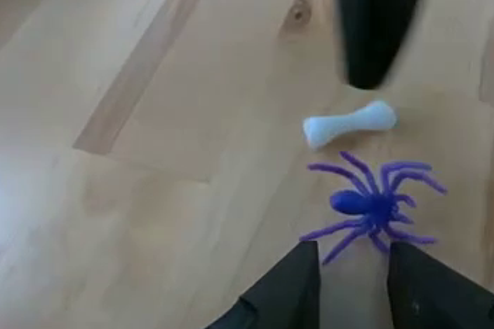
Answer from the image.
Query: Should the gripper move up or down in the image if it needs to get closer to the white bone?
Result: up
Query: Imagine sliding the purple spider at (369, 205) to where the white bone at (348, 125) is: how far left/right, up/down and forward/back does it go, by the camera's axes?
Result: 0.2 inches to the left, 0.8 inches up, 0.4 inches forward
